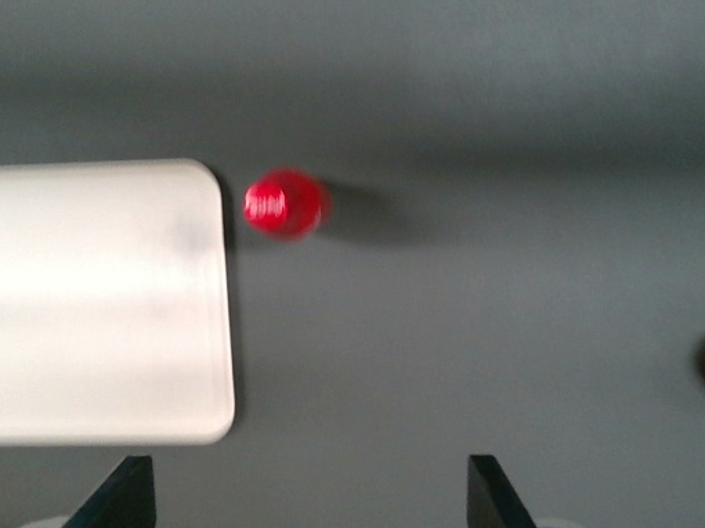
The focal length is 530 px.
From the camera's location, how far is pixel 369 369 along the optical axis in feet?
1.639

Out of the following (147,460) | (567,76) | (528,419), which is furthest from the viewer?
(528,419)

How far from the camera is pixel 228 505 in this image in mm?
513

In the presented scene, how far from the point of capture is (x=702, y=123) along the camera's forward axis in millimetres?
476

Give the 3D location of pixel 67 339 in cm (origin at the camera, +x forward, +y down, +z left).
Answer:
(49.8, 7.2, 27.3)

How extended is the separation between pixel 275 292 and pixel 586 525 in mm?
379

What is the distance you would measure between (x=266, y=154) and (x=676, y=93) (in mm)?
364

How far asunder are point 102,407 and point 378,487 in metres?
0.279

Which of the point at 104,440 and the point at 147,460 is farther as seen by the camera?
the point at 104,440

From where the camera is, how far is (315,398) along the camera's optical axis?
1.649ft

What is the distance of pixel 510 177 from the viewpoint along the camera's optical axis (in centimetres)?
48.1

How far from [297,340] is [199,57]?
0.885ft

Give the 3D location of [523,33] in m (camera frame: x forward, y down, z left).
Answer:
(0.469, -0.199, -0.147)

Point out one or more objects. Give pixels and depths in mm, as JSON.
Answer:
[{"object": "coke bottle", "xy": [285, 205], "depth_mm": 326}, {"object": "tray", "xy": [55, 303], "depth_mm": 495}]

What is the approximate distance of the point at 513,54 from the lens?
0.471 meters

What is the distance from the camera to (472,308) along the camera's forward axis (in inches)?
19.43

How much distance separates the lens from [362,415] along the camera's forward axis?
0.504m

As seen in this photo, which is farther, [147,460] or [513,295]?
[513,295]
